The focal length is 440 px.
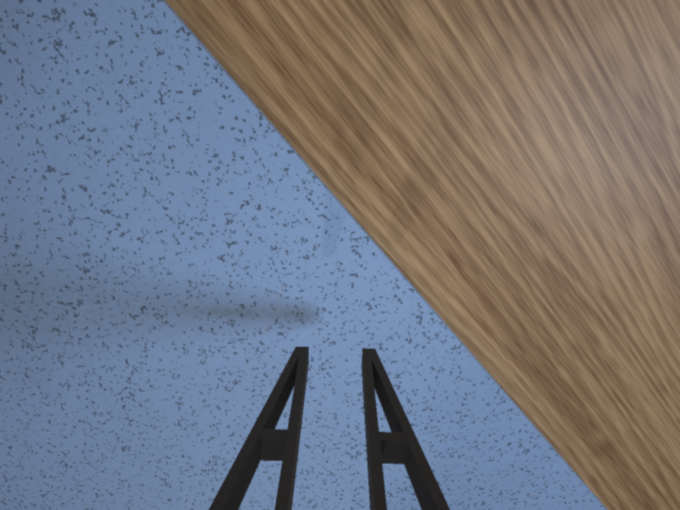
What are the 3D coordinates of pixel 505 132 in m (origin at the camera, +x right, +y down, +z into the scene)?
(0.041, -0.030, 0.108)

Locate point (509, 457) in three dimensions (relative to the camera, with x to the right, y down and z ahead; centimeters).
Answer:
(5.8, 6.9, 14.9)

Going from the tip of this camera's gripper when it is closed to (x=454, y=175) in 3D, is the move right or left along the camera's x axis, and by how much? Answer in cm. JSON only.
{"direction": "right", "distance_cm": 3.1}

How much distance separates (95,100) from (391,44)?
71mm

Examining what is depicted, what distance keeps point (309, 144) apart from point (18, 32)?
0.069 m

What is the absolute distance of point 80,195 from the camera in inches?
4.46

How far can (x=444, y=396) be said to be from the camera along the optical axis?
13.8 centimetres

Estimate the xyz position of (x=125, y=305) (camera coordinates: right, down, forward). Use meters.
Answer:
(-0.062, 0.015, 0.126)

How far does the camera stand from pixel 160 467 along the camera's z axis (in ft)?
0.500

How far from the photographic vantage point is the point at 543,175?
0.369 feet

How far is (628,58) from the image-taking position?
0.332ft

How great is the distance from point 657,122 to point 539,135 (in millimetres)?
28

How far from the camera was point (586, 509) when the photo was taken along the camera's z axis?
0.158 m

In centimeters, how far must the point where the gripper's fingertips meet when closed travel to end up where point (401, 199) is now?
4.4

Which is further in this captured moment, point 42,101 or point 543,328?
point 543,328

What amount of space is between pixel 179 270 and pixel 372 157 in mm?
61

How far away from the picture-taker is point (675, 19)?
3.85 inches

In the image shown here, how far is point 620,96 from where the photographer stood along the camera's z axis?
10.5cm

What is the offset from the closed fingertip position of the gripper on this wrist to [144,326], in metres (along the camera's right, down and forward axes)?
(-0.057, -0.004, 0.021)

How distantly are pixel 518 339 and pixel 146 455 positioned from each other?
5.10 inches

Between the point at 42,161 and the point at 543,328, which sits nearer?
the point at 42,161

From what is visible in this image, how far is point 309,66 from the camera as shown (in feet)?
0.337

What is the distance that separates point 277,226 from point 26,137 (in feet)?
0.212
